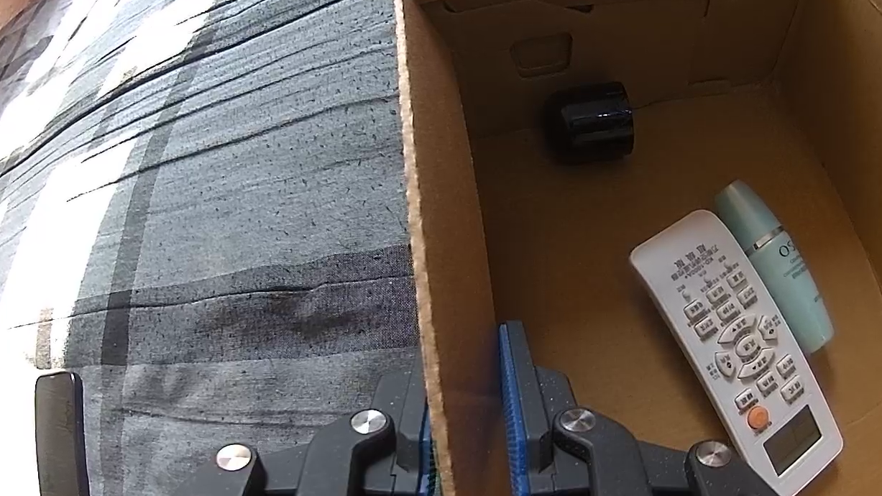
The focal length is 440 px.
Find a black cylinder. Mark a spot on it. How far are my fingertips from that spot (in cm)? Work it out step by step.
Where the fingertips would meet: at (467, 338), depth: about 13.1 cm
Black cylinder: at (591, 121), depth: about 19.9 cm
Ahead = object depth - fingertip depth = 19.9 - 13.1 = 6.8 cm
Right of the fingertips: about 5.8 cm
Down from the fingertips: about -8.2 cm
Distance = sqrt(ahead^2 + right^2 + down^2) = sqrt(6.8^2 + 5.8^2 + (-8.2)^2) = 12.1 cm
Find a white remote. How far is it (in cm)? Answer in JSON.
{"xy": [739, 351], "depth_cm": 14.7}
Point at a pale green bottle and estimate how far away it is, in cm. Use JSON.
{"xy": [775, 265], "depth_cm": 15.8}
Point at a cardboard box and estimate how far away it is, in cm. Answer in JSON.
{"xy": [437, 301], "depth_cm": 9.4}
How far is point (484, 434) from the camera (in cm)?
9.5
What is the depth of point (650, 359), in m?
0.174
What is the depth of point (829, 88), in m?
0.173
